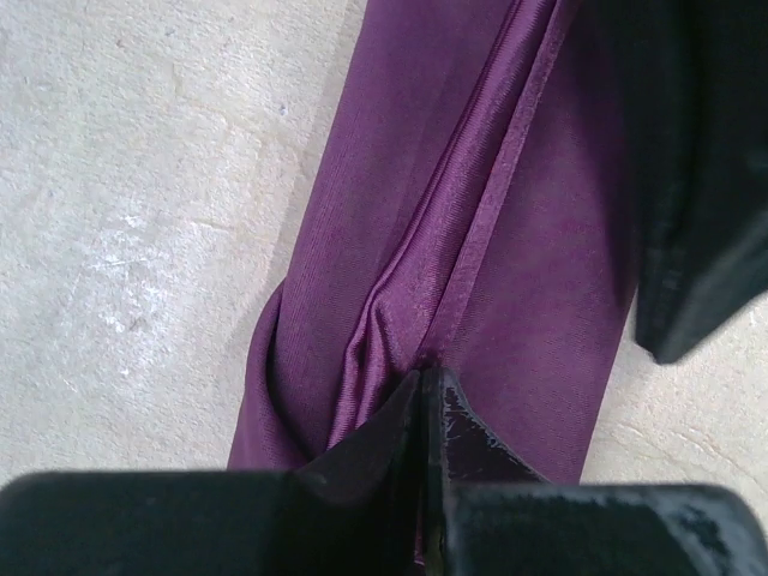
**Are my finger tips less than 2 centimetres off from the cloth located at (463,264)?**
Nope

